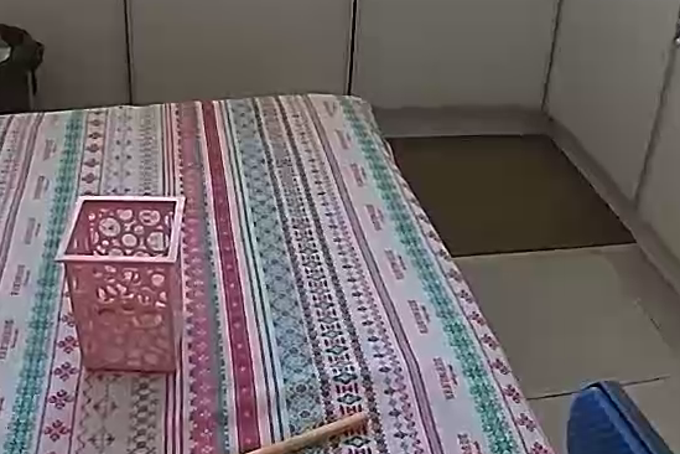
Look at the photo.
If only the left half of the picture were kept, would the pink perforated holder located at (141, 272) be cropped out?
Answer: no
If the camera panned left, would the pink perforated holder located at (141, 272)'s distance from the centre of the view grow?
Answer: no
